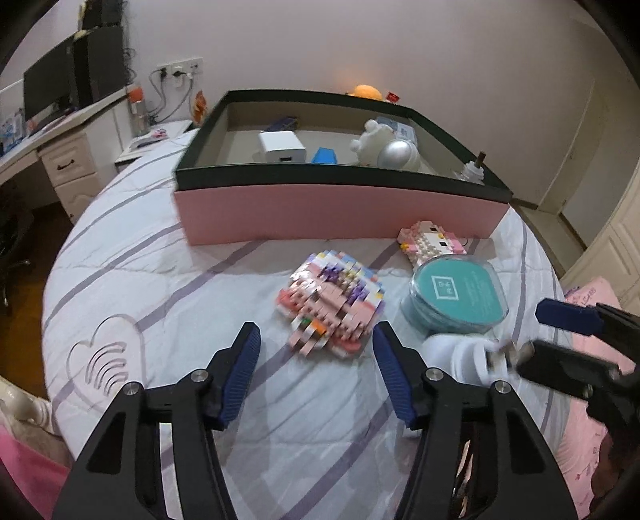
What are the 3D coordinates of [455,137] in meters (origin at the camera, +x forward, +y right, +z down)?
(1.376, 1.007, -0.891)

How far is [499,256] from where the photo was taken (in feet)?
0.637

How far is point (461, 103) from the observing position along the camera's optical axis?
1.161 meters

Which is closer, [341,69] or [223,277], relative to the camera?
[223,277]

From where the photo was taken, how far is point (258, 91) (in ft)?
0.880

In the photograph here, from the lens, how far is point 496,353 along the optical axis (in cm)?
7.8

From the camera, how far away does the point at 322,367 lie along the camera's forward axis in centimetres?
11.8

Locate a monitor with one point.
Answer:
(48, 88)

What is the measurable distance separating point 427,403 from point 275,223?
0.134 meters

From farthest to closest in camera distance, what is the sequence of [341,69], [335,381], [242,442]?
1. [341,69]
2. [335,381]
3. [242,442]

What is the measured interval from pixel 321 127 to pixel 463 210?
0.237 meters

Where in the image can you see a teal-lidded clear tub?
(456, 298)

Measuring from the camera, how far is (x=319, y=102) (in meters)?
0.294

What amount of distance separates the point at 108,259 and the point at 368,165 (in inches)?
9.90

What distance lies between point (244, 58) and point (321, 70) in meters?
0.399

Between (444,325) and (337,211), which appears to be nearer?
(444,325)

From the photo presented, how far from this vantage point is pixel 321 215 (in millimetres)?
160

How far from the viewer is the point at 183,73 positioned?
815mm

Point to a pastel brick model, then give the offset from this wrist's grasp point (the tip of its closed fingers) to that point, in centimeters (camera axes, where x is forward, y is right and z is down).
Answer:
(332, 304), offset (-1.0, 0.9, -1.4)

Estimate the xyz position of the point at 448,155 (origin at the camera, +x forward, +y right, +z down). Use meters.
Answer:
(0.255, 0.168, -0.135)
